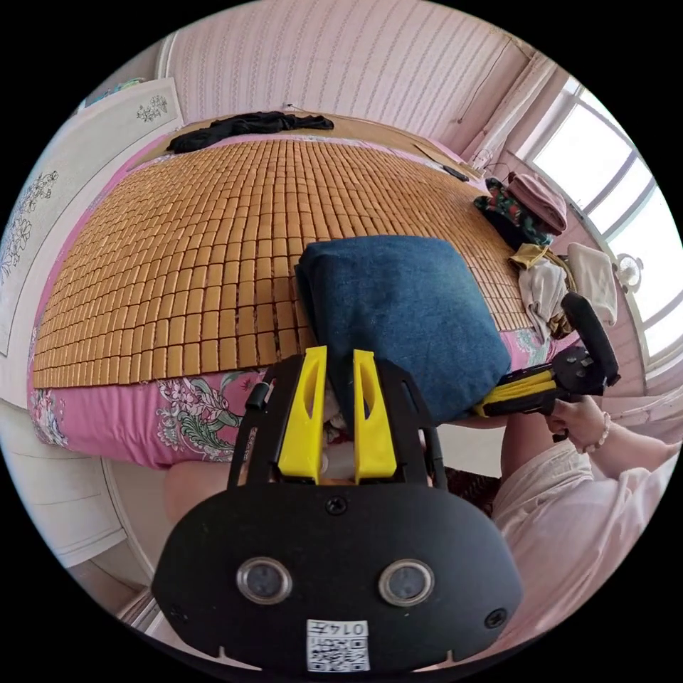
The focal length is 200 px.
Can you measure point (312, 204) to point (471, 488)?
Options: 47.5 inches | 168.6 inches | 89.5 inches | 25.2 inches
25.2 inches
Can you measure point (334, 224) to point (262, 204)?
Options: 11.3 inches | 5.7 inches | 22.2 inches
5.7 inches
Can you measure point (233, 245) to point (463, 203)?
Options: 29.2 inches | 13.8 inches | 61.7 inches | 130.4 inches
29.2 inches
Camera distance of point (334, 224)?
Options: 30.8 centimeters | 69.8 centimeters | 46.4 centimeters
30.8 centimeters
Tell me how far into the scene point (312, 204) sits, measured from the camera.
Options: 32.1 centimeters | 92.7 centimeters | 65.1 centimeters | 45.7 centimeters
32.1 centimeters
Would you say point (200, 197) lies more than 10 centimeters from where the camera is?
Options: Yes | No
Yes
